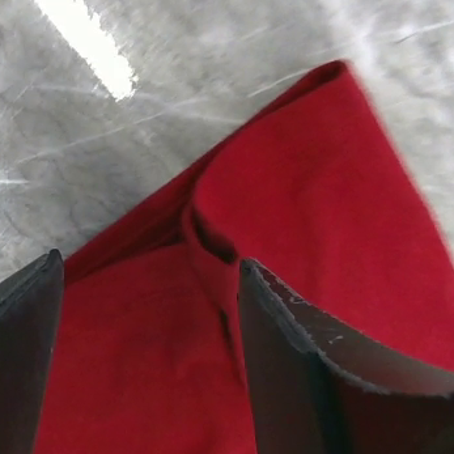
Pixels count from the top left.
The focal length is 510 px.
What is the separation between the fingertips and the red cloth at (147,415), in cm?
11.9 centimeters.

